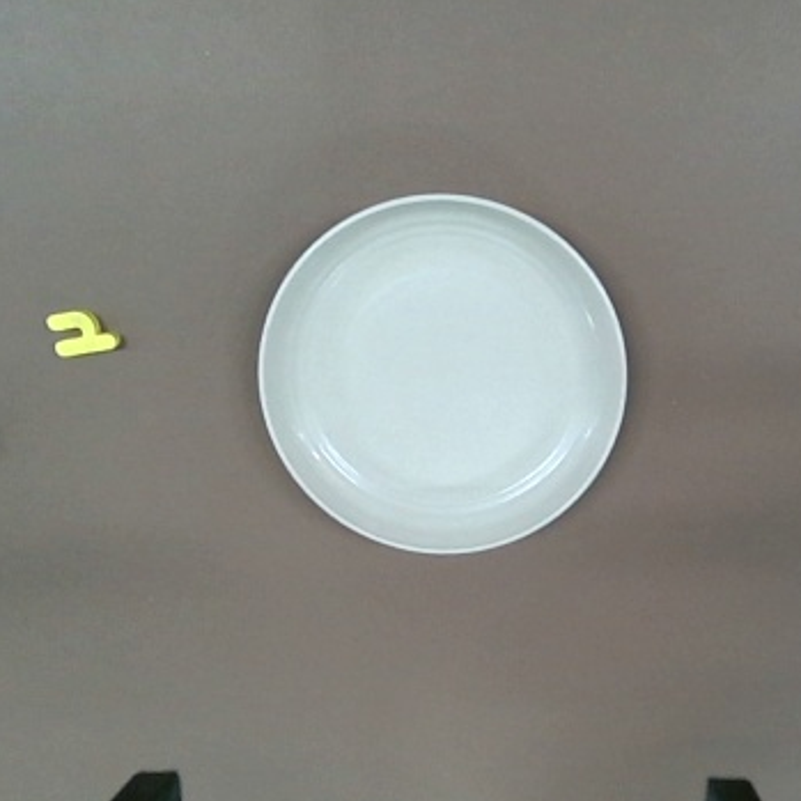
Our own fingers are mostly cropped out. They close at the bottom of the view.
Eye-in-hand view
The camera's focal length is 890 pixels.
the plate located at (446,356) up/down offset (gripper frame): 0.09 m up
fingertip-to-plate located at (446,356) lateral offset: 0.02 m left
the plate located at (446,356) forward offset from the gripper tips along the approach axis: 0.34 m
